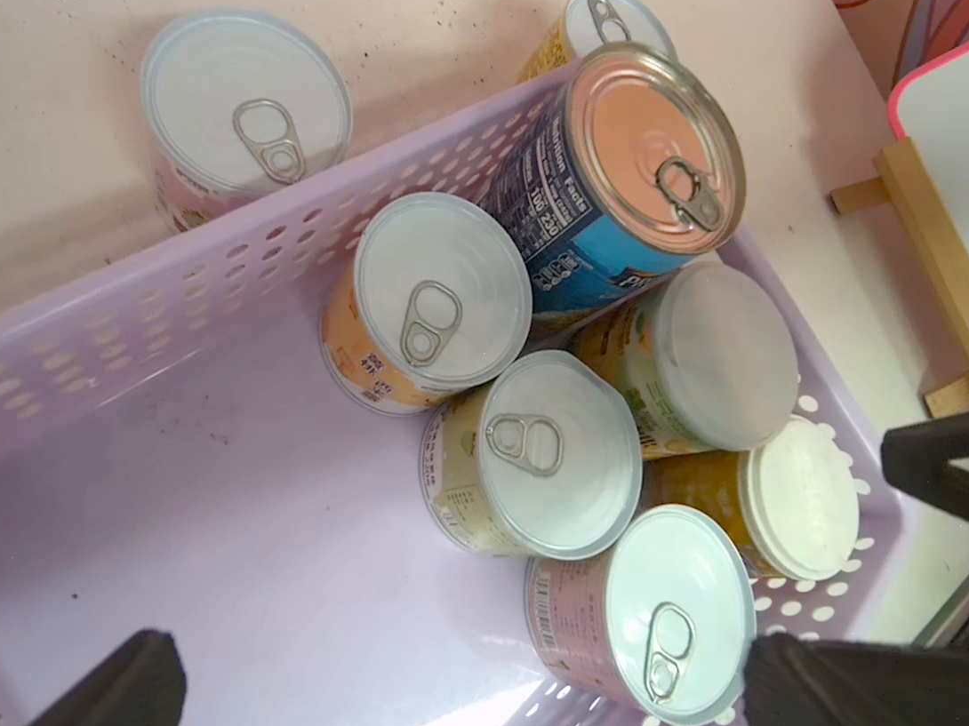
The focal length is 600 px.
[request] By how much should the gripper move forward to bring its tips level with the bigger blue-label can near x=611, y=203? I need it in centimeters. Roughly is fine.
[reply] 15 cm
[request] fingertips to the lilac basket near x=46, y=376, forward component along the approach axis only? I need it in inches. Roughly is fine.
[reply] 4 in
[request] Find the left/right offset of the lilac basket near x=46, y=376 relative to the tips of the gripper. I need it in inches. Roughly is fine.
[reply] 5 in to the left
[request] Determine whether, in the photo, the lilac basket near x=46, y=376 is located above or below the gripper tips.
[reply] above
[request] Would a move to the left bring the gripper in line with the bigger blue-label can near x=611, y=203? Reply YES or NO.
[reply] NO
